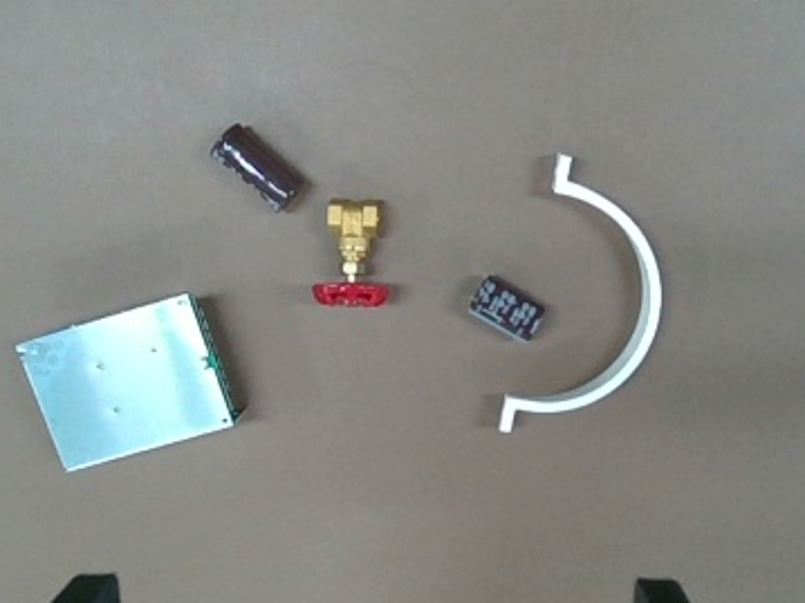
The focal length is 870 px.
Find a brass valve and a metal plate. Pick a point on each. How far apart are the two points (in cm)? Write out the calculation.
Brass valve: at (357, 220), depth ≈ 59.5 cm
Metal plate: at (133, 379), depth ≈ 60.6 cm
Offset in the image plane ≈ 19.2 cm
Depth offset = 60.6 − 59.5 = 1.1 cm
Straight-line distance = √(offset in the image plane² + depth offset²) = √(19.2² + 1.1²) = 19.2 cm
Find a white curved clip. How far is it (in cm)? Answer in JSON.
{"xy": [651, 301], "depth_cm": 60.1}
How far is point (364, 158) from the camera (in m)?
0.611
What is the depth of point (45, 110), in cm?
61.1
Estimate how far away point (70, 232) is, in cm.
62.6
